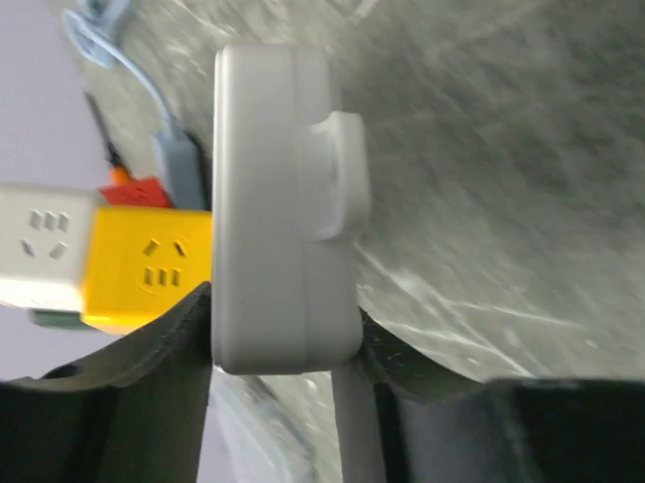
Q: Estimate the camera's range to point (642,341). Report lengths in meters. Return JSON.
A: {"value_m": 0.141}
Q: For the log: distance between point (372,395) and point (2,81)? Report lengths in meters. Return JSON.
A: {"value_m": 0.681}
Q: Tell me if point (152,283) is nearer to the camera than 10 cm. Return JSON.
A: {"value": false}
